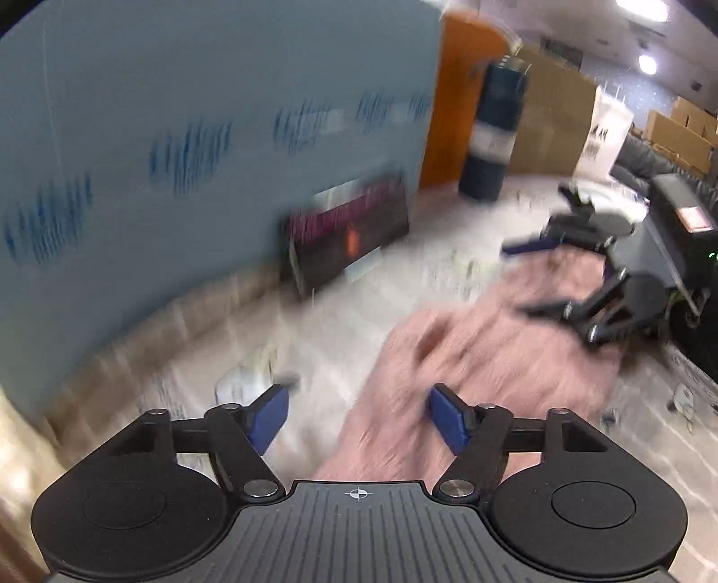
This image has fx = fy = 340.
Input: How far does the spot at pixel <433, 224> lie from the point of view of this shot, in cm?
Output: 40.0 cm
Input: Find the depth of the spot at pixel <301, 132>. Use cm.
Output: 21.7 cm
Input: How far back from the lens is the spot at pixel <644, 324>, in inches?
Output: 7.6 in
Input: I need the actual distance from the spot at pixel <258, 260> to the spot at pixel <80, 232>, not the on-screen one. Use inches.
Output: 5.5 in
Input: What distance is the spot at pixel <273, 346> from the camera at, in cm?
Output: 23.1 cm
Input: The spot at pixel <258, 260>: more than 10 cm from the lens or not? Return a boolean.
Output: True
